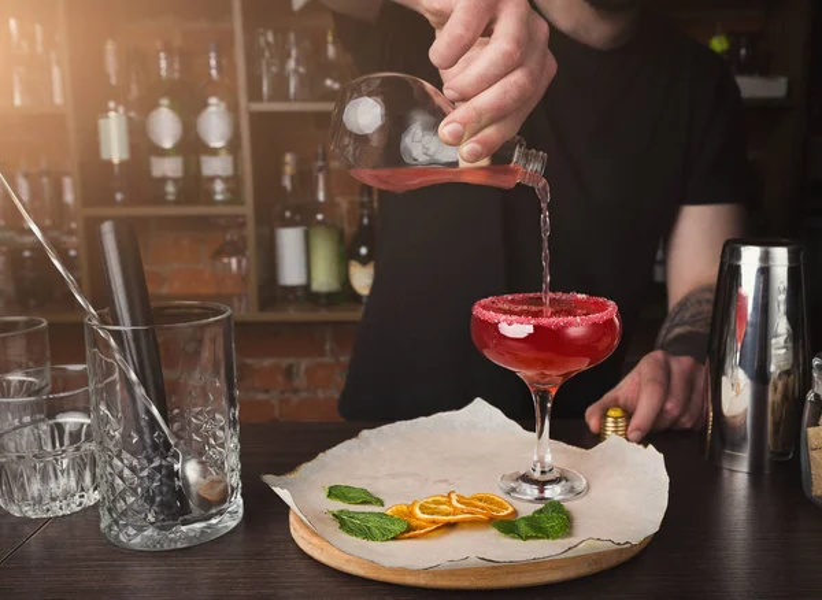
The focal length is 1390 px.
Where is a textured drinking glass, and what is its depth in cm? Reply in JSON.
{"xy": [191, 421], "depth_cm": 95.3}
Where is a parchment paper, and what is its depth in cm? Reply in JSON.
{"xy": [474, 471], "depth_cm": 104.2}
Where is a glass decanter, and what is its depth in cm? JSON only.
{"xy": [413, 139], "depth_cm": 103.9}
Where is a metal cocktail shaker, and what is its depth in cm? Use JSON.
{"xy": [758, 355], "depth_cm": 106.9}
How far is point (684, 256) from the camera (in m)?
1.56
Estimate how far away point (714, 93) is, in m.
1.58
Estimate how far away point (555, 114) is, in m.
1.59
